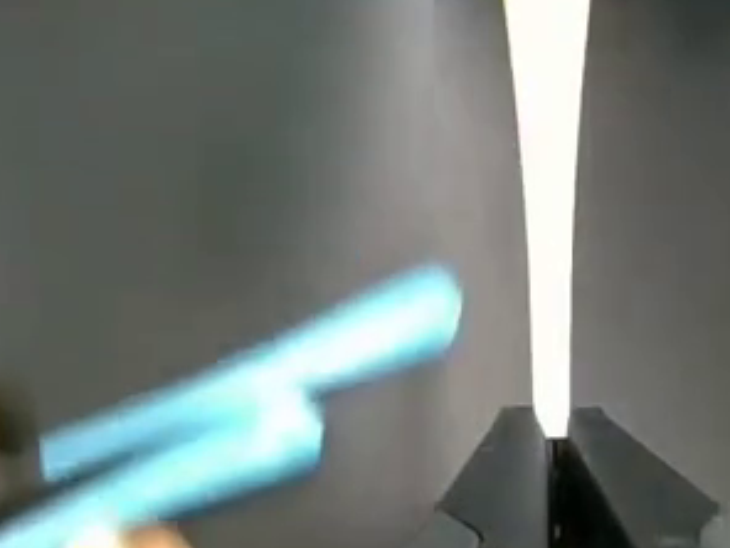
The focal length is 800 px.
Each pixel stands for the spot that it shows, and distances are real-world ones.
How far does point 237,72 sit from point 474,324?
0.093 metres

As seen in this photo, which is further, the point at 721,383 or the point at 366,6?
the point at 366,6

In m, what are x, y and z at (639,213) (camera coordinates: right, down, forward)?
(0.076, -0.017, 0.213)

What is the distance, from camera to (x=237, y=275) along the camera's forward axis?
0.201 meters

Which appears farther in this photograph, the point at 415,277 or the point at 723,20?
the point at 723,20

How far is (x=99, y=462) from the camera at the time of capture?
0.586 feet

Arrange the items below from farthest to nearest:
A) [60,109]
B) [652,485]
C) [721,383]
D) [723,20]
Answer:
[723,20], [60,109], [721,383], [652,485]

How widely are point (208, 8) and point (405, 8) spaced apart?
5.4 centimetres

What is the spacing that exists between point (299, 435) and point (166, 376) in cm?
3.4

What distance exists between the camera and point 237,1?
23.2 centimetres

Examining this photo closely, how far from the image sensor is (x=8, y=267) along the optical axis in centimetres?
19.9

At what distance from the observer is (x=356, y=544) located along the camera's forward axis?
17.7 centimetres

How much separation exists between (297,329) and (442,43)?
0.309 feet

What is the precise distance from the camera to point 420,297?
0.652 ft

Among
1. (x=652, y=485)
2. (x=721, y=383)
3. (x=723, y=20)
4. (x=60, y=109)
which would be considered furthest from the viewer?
(x=723, y=20)

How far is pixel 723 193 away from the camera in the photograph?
216 mm

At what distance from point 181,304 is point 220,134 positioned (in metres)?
0.047

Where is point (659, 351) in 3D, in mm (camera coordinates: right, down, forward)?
(76, 20, 198)

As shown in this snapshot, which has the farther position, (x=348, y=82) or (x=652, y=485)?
(x=348, y=82)

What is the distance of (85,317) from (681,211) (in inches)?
6.13

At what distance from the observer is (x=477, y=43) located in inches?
9.10

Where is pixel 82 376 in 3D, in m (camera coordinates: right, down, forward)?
(-0.063, 0.024, 0.190)

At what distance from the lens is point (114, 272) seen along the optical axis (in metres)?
0.200
